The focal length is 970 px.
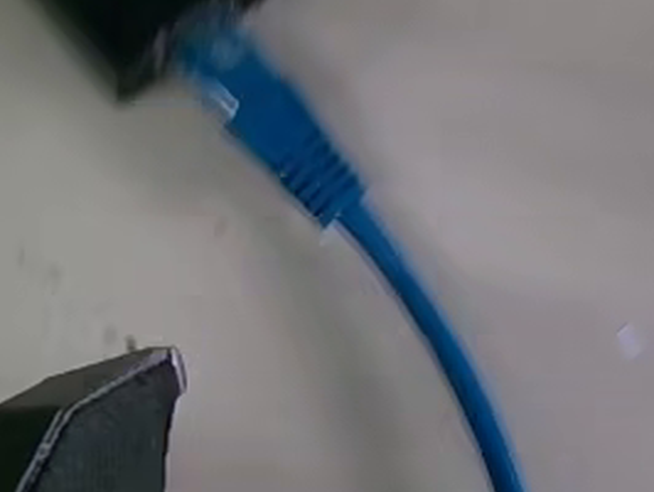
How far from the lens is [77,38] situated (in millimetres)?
133

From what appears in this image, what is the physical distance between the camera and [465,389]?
5.34 inches

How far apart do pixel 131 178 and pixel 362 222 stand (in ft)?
0.103

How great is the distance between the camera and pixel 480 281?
141 mm

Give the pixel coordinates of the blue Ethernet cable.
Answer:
[485, 434]

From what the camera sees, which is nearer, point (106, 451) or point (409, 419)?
point (106, 451)

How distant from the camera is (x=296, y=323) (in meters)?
0.135

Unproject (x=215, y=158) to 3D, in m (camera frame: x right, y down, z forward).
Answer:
(-0.015, -0.012, 0.136)

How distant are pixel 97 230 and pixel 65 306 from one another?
0.036ft

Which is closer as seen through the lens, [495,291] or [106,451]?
[106,451]

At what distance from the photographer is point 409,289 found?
13.6 cm

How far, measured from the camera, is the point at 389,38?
144 mm

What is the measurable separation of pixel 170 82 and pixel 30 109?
0.018m

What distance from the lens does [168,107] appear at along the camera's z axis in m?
0.135

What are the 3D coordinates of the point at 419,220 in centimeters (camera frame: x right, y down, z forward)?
(1.3, -0.4, 14.1)

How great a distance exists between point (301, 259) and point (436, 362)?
0.024 m

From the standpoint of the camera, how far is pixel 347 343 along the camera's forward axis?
0.447 feet
